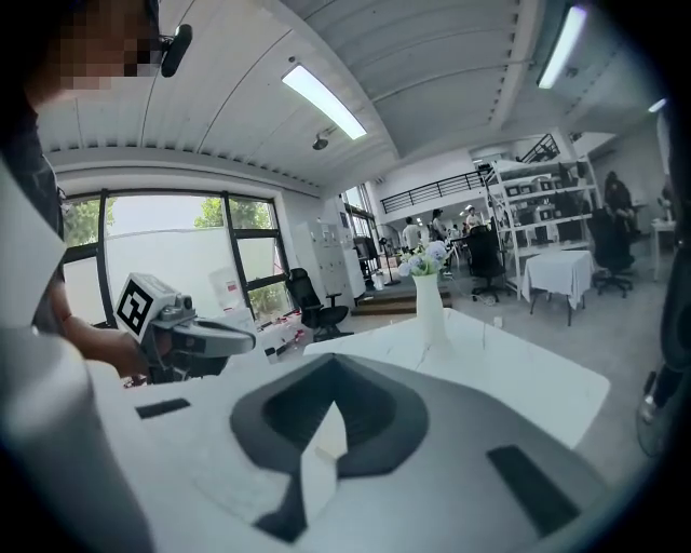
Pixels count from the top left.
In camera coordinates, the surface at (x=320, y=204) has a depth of 364.3cm.
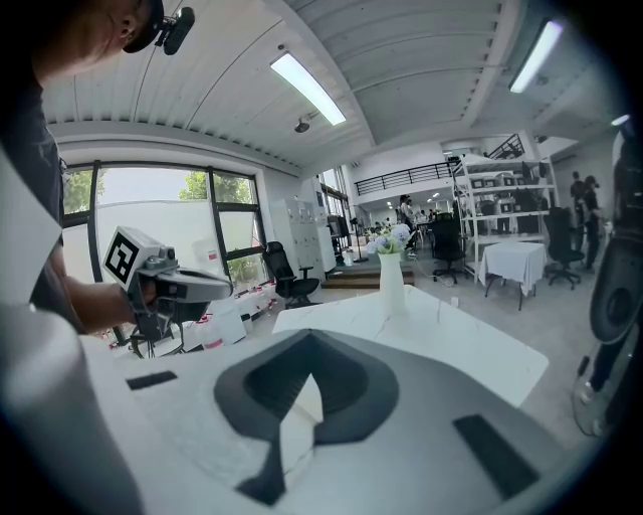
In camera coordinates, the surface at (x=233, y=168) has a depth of 233.8cm.
